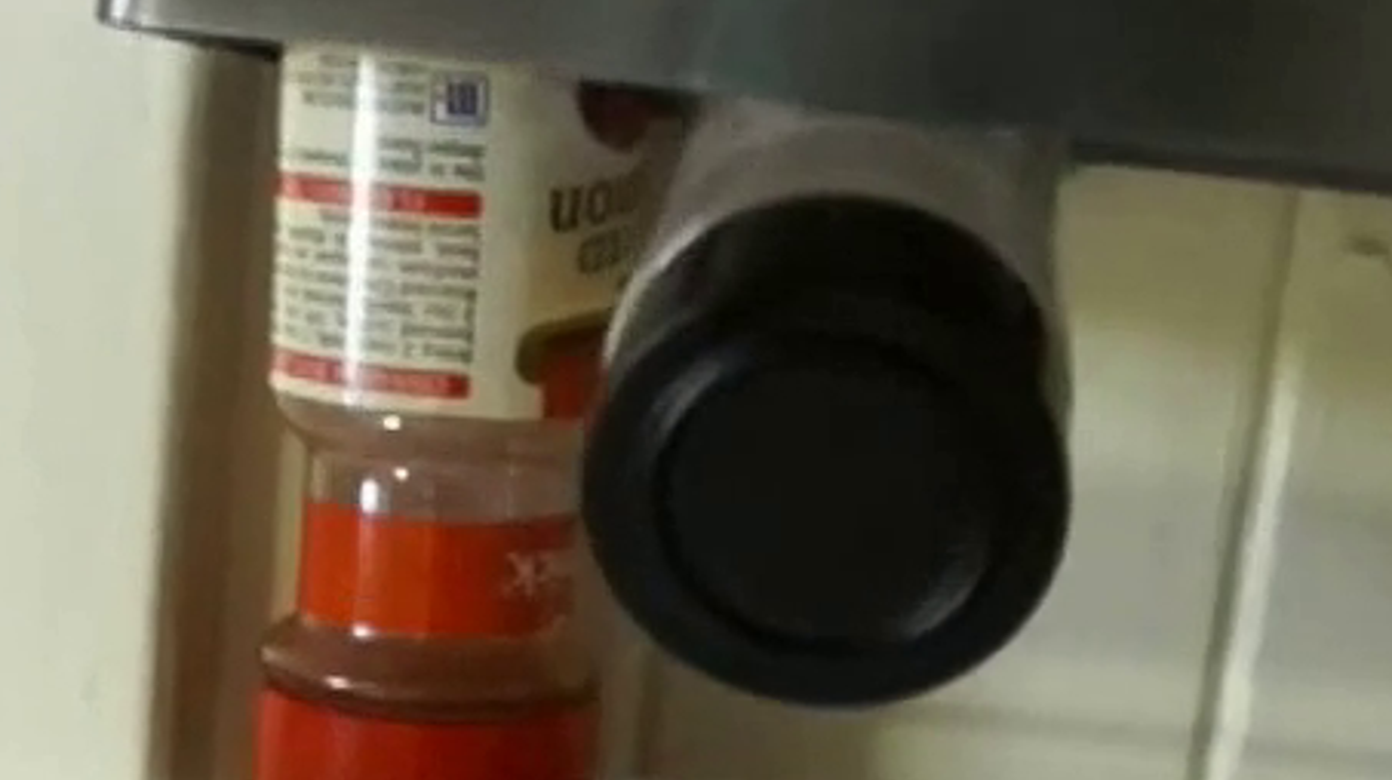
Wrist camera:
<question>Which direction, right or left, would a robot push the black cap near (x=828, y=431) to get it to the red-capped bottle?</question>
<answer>left</answer>
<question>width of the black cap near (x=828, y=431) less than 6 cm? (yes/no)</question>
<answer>yes</answer>
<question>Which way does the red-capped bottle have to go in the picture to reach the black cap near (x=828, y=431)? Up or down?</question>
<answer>down</answer>
